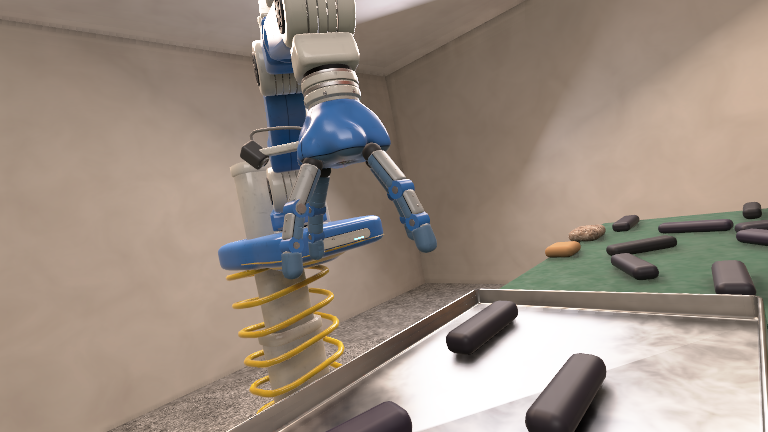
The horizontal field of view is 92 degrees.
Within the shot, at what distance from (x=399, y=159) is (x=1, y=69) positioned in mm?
3936

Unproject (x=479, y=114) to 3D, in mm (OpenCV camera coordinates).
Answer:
(1115, -1185, 4372)

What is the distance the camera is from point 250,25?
128.74 inches

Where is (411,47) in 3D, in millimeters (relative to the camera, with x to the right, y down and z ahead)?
(326, -1996, 4438)

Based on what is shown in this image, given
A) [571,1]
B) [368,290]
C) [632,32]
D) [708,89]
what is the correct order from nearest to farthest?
[708,89] → [632,32] → [571,1] → [368,290]

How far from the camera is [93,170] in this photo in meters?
2.832

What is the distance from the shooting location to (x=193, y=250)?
3.258 m

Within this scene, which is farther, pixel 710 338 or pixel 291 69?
pixel 710 338

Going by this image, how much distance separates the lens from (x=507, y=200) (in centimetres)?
430.2

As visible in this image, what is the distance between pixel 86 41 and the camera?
2.895 m

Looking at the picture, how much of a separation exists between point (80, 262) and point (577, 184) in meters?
4.321

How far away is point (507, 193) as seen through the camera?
4289 mm

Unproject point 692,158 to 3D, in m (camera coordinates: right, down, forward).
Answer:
(2.565, -0.478, 3.114)

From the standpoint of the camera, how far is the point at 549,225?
4017mm

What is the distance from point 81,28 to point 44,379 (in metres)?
2.544

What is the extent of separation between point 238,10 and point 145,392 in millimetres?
3096

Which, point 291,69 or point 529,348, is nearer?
point 291,69

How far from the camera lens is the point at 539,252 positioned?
4.140 metres

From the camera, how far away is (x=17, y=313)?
2462 mm

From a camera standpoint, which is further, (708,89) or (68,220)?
(708,89)

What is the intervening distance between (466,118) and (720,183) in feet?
8.018

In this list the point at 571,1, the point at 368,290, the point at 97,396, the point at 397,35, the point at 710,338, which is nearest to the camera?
the point at 710,338

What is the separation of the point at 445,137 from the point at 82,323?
3999mm
